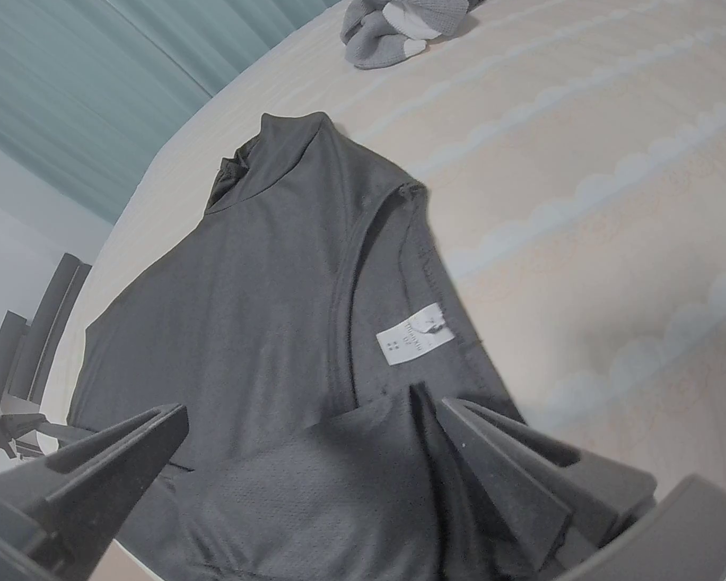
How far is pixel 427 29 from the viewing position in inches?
8.99

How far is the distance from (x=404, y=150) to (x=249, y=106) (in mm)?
478

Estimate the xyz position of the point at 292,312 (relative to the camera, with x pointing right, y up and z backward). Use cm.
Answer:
(-4.4, -1.4, -17.0)

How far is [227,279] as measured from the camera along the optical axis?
219 millimetres

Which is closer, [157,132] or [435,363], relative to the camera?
[435,363]

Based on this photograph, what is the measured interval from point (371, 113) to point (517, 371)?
0.776ft

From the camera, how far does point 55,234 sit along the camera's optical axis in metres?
1.303

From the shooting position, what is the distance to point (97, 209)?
171.2 cm

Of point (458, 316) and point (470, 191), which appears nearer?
point (458, 316)

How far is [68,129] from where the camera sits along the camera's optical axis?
1058 mm

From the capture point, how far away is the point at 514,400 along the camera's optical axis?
0.103 m

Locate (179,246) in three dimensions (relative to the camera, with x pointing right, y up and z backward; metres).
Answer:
(-0.232, 0.055, -0.297)

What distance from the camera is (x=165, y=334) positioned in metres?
0.237

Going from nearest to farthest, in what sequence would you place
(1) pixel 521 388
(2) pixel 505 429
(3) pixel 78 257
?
(2) pixel 505 429 < (1) pixel 521 388 < (3) pixel 78 257

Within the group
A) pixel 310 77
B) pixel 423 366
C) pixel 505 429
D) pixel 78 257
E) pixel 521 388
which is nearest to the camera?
pixel 505 429

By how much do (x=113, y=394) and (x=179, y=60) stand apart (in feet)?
5.693

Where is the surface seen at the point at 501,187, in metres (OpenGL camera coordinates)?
(0.079, 0.055, -0.143)

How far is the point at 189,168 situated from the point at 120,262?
0.899ft

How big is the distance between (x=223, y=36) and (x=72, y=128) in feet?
4.610

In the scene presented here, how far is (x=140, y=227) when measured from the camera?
1.642ft

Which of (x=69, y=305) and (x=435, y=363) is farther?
(x=69, y=305)

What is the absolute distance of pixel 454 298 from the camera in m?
0.132

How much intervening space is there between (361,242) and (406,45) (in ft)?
0.859
